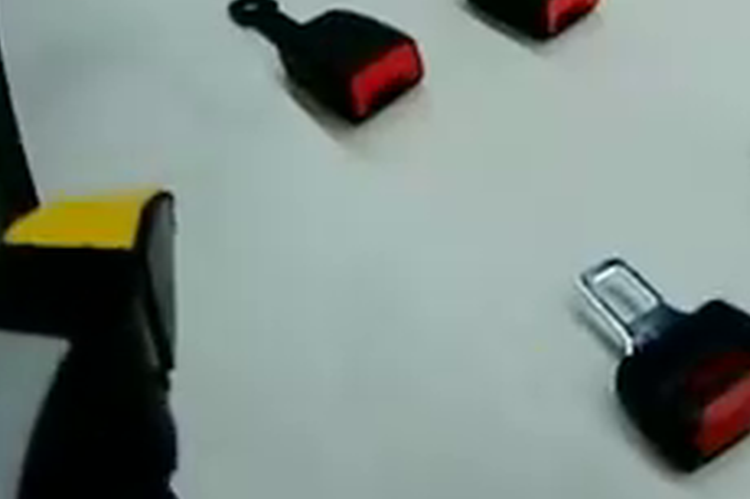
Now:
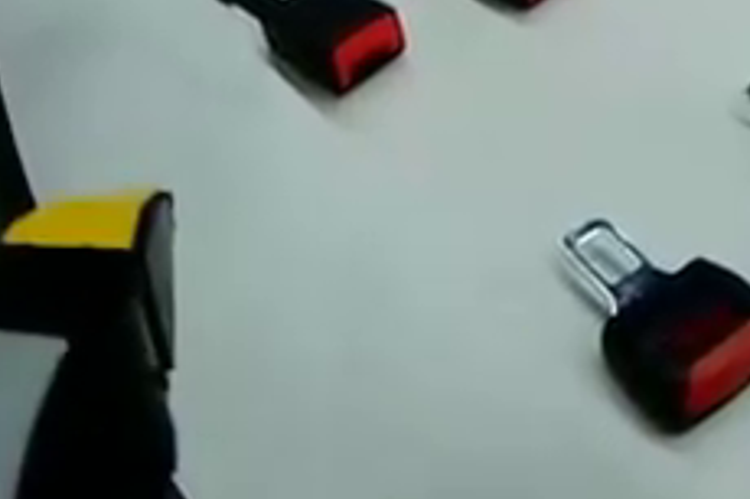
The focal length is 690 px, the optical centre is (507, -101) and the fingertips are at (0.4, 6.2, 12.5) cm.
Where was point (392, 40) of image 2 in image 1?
[411, 70]
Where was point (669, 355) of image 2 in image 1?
[684, 397]
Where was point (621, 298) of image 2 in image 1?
[636, 337]
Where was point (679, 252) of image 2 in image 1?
[696, 293]
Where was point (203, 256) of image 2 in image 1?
[212, 275]
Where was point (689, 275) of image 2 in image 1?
[706, 315]
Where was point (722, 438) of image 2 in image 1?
[733, 475]
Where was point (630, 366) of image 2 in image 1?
[645, 406]
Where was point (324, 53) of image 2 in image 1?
[341, 81]
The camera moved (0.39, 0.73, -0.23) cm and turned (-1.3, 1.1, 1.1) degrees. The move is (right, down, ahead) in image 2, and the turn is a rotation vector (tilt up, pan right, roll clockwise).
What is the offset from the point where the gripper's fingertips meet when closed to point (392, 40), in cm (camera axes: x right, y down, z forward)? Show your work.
Match in image 1: (411, 70)
Lens distortion: small
With the camera's turn undone = (411, 70) rotated by (1.3, -1.1, -1.1) degrees = (401, 56)
Shift in y = 56 - 40 = 16 px
Pixels from centre = 56 - (-101) = 157 px
Depth = (focal length * move down - pixels from centre * move ahead) / shift = (690 * 0.73 - 157 * (-0.23)) / 16 = (503.7 - (-36.11)) / 16 = 539.81 / 16 = 33.7 cm
Right of the camera ~ -5.8 cm
Down from the camera ~ 7.1 cm
From the fingertips = (right, down, depth) - fingertips = (-5.8, 7.1, 33.7) - (0.4, 6.2, 12.5) = (-6.2, 0.9, 21.2) cm
Between the fingers? no
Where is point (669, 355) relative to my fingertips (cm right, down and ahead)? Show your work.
Match in image 1: (684, 397)
Lens distortion: too large to triangulate
Estimated depth ~ 17.0 cm
Right of the camera ~ 4.8 cm
Down from the camera ~ 13.7 cm
From the fingertips = (right, down, depth) - fingertips = (4.8, 13.7, 17.0) - (0.4, 6.2, 12.5) = (4.4, 7.5, 4.5) cm
Between the fingers? no
